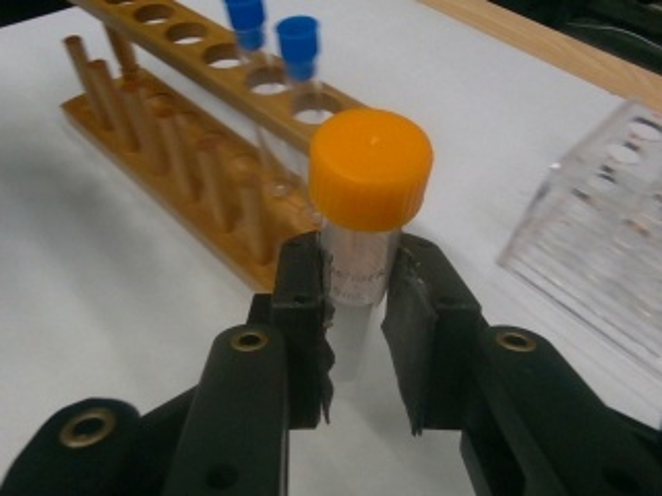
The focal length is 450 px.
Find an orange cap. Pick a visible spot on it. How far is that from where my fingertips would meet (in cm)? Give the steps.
Where the fingertips would meet: pixel (347, 273), depth ~ 11.2 cm
Orange cap: pixel (371, 156), depth ~ 6.0 cm
Forward = object depth - fingertip depth = 6.0 - 11.2 = -5.2 cm
Right of the fingertips ~ -0.1 cm
Down from the fingertips ~ -1.9 cm
Straight-line distance = sqrt(forward**2 + right**2 + down**2) = sqrt((-5.2)**2 + (-0.1)**2 + (-1.9)**2) = 5.5 cm
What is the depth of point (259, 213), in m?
0.201
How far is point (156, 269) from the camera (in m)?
0.244
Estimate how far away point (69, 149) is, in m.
0.304
